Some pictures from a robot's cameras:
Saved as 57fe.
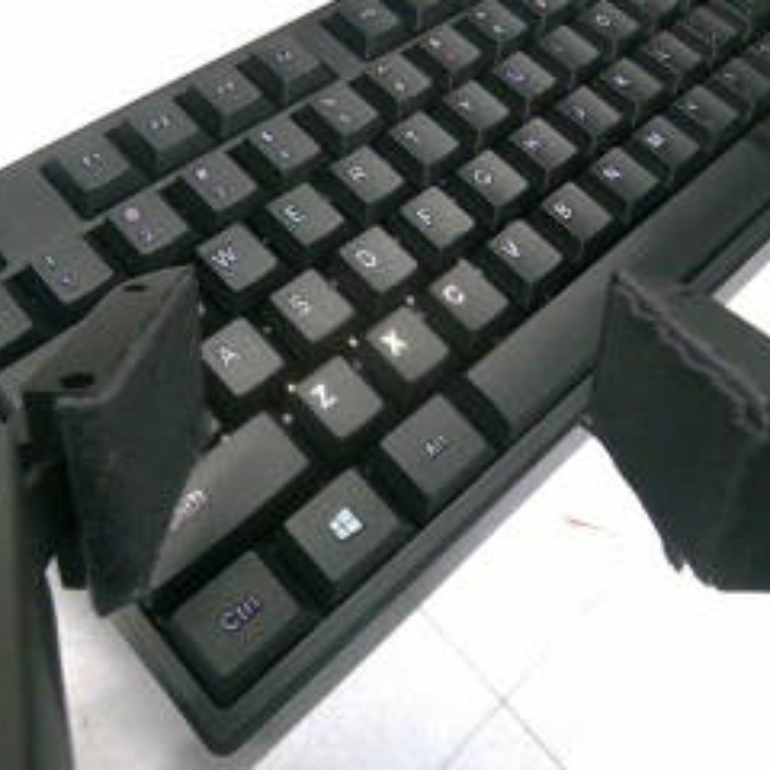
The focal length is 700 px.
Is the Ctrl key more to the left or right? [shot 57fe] Left.
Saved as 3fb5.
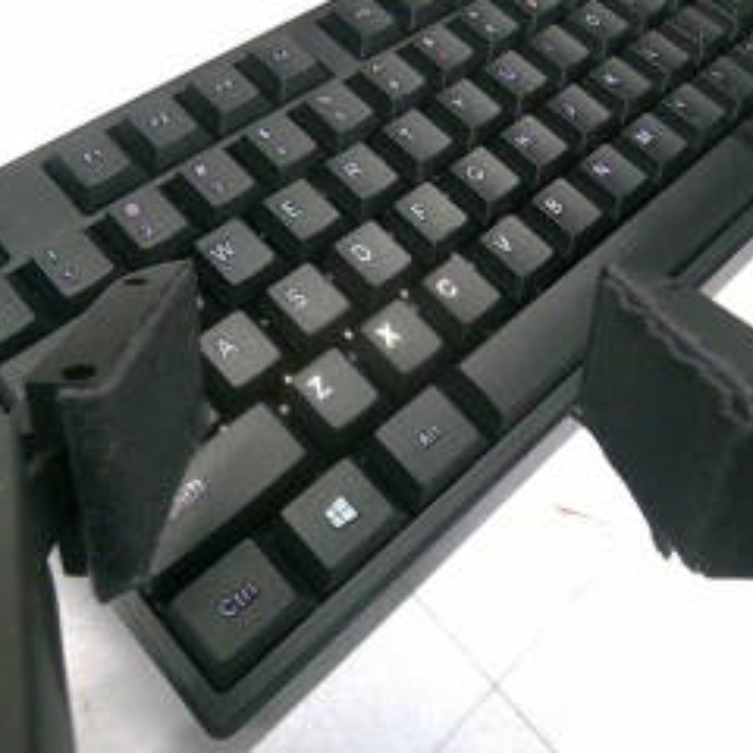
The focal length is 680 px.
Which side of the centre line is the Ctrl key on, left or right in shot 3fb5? Left.
